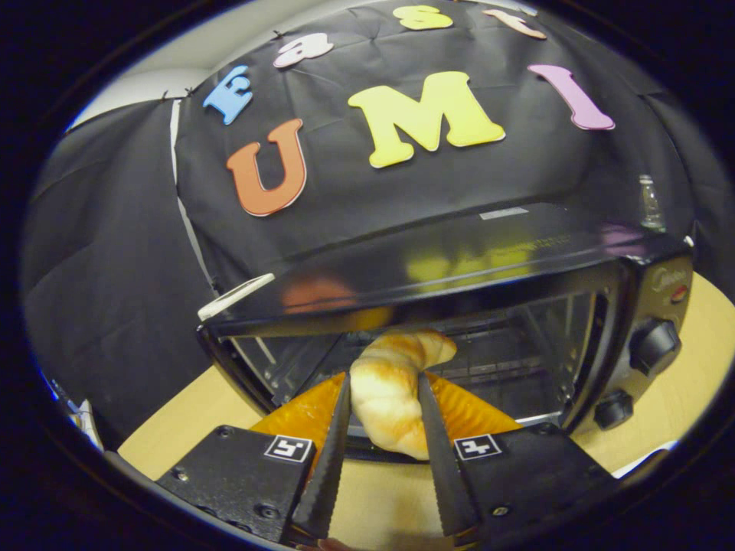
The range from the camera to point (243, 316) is 16.3 cm.
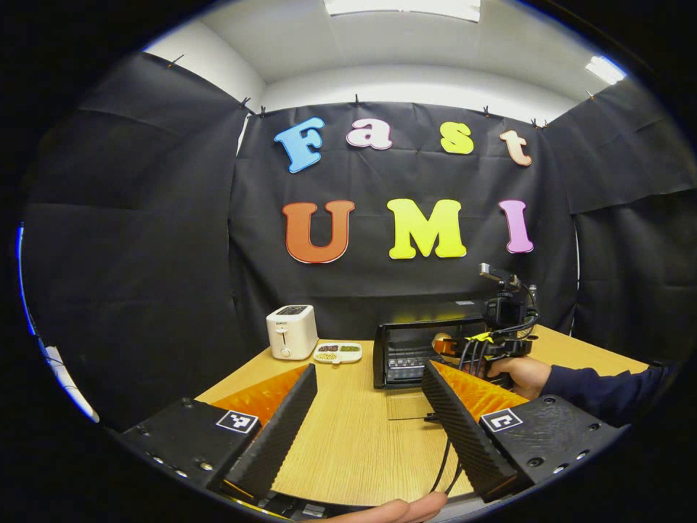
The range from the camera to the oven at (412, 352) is 52.8 cm.
